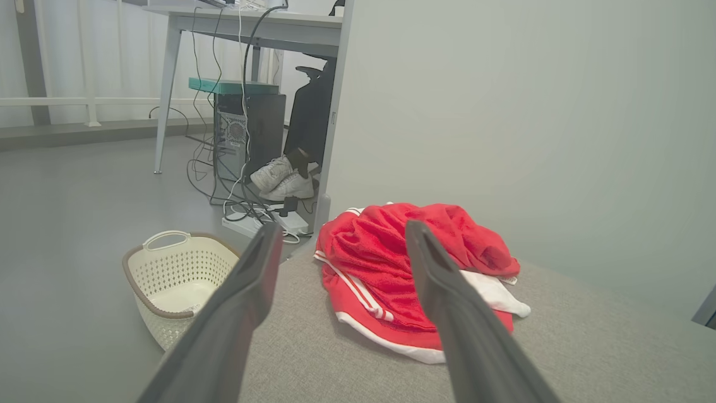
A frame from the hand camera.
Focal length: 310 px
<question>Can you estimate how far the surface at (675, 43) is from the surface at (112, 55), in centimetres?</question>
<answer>Approximately 262.8 cm</answer>
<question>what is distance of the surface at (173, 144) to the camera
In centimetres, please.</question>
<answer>Approximately 211.2 cm</answer>
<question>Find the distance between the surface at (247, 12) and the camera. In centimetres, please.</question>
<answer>Approximately 100.7 cm</answer>
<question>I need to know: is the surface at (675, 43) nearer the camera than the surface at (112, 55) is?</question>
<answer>Yes</answer>
